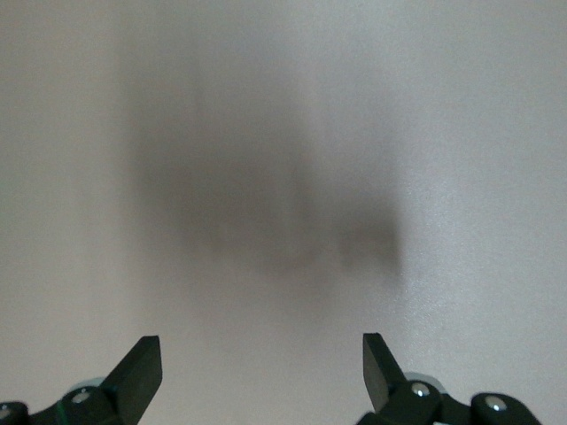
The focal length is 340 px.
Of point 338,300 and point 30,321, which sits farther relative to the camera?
point 30,321

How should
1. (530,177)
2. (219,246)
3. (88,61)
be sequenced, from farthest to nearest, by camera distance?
(88,61) → (219,246) → (530,177)

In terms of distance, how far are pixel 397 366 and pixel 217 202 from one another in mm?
182

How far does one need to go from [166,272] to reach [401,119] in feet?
0.690

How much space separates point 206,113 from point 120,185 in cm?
9.5

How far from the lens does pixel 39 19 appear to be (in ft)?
0.985

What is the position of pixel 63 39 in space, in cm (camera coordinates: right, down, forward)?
(-19.4, -15.3, 29.7)

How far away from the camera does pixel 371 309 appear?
0.239 metres

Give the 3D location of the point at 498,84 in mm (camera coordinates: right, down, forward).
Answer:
(138, -84, 221)

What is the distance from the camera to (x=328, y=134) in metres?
0.245

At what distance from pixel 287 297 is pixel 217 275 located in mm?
57

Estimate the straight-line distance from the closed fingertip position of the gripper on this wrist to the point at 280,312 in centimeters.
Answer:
9.0

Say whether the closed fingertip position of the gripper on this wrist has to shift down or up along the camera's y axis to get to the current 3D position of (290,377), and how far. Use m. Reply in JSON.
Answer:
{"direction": "down", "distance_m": 0.061}

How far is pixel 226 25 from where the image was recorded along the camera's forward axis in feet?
0.862

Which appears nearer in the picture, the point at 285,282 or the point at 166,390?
the point at 285,282

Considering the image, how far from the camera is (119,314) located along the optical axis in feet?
0.929

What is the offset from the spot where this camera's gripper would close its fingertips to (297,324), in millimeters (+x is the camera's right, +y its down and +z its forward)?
(19, 21, 86)

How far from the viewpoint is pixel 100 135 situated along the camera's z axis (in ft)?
0.946

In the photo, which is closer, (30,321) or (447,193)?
(447,193)

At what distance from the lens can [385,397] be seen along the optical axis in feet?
0.375

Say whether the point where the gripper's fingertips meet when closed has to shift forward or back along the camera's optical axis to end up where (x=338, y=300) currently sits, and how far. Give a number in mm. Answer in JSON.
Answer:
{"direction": "forward", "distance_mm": 80}

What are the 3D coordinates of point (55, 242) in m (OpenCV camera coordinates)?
(-0.201, 0.025, 0.297)

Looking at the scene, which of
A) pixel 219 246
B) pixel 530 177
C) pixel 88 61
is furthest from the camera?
pixel 88 61

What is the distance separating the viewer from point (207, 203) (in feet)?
0.870

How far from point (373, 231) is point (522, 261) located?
0.311 feet

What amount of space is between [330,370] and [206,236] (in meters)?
0.134

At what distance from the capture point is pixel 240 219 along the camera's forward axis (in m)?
0.260
